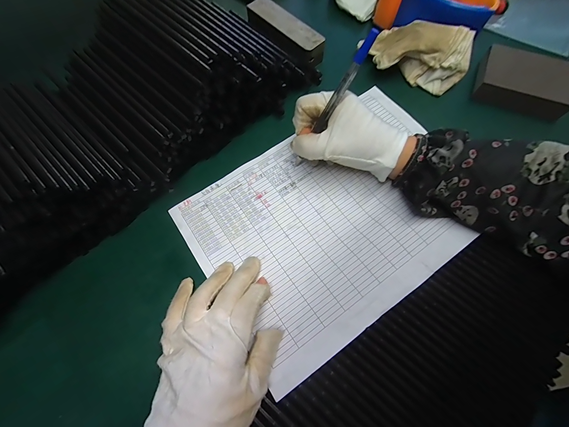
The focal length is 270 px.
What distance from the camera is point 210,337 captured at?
20.2 centimetres

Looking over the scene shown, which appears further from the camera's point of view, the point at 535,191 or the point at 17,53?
the point at 17,53

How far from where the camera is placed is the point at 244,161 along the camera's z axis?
1.013ft

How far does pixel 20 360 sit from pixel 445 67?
535 mm

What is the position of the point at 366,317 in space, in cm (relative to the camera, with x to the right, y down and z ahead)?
(7.1, 9.0, 23.3)

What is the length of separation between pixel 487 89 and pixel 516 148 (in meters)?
0.13

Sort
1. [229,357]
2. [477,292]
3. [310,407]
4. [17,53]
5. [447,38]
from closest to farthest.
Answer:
[229,357] < [310,407] < [477,292] < [447,38] < [17,53]

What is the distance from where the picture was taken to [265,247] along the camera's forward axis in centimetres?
26.9

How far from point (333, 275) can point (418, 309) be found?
0.08 meters

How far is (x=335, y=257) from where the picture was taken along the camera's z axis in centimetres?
26.0

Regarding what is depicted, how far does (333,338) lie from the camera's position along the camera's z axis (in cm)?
22.9

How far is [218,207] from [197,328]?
12.4 centimetres

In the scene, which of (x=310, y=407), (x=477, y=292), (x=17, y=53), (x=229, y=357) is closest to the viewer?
(x=229, y=357)

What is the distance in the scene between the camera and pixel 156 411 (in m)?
0.19

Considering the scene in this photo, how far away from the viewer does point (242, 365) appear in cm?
19.7

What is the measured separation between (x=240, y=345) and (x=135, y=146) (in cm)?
21.5

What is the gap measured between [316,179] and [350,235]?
0.237 ft

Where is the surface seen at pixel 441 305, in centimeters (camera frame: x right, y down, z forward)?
(14.0, 8.3, 24.0)

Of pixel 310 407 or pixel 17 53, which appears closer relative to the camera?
pixel 310 407

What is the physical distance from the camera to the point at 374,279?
0.24 meters

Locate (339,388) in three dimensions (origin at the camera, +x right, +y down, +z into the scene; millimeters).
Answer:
(45, 143, 219)

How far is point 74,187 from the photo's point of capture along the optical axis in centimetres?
22.9

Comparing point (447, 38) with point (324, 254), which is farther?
point (447, 38)
